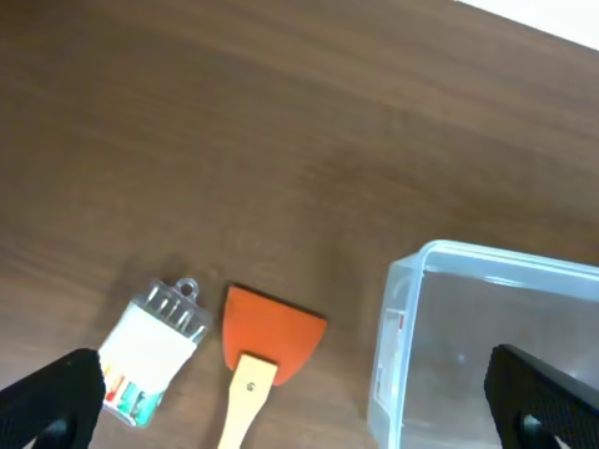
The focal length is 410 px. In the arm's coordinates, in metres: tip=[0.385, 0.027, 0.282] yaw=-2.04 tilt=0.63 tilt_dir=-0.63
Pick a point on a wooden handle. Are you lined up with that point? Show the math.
Wooden handle: at (251, 384)
Spot straight below the gripper: (261, 313)
Gap right in the image ≈ -0.008 m
Gap up in the image ≈ -0.061 m
Image right, in the arm's axes = (cos(yaw), sin(yaw)) = (cos(-2.04), sin(-2.04)) = (-0.452, -0.892)
Image up, in the arm's axes = (-sin(yaw), cos(yaw)) = (0.892, -0.452)
Move = gap right × image right + gap up × image up = -0.008 × (-0.452, -0.892) + (-0.061) × (0.892, -0.452) = (-0.051, 0.035) m
Target = tip + move = (0.385, 0.027) + (-0.051, 0.035) = (0.334, 0.062) m
Distance to move = √((-0.051)² + 0.035²) = 0.062 m
Lined up (within 0.02 m)? 0.062 ≥ 0.02, so no
